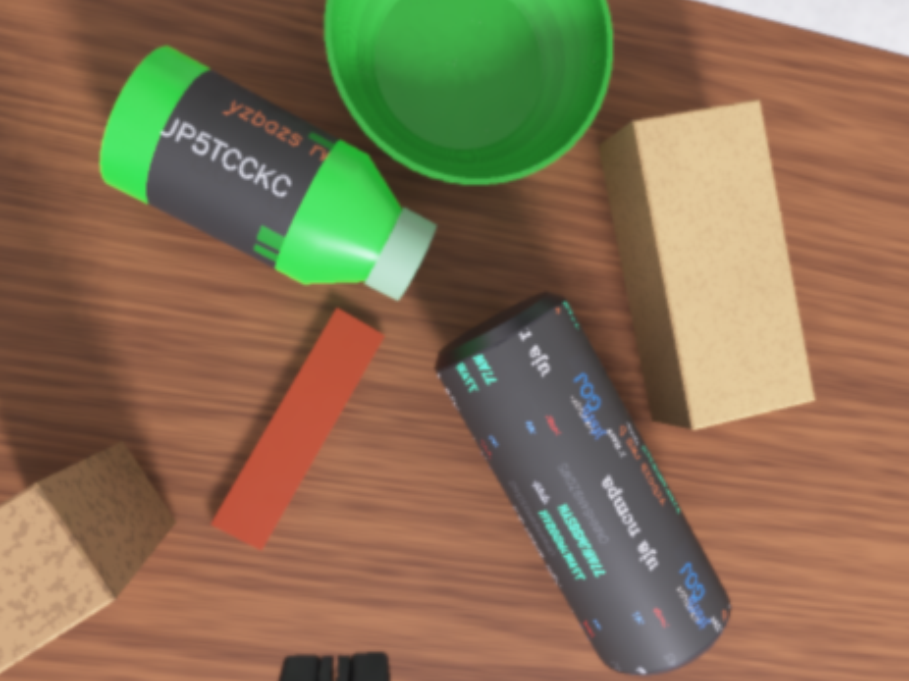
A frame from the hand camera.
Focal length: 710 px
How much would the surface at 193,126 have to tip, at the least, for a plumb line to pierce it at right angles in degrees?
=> 2
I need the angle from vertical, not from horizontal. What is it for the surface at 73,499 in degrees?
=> 0
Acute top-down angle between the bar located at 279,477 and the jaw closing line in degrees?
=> 59
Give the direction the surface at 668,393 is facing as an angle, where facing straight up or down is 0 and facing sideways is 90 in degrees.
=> 90
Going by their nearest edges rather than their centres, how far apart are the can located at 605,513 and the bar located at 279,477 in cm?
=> 2.3
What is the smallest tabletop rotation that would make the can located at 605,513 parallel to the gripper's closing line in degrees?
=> 61
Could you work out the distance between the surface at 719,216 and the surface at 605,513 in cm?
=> 11.7
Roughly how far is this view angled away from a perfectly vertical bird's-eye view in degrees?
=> 11
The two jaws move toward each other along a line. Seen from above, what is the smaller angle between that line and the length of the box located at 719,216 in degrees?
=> 79
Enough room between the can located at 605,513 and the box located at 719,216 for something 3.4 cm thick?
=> Nope.
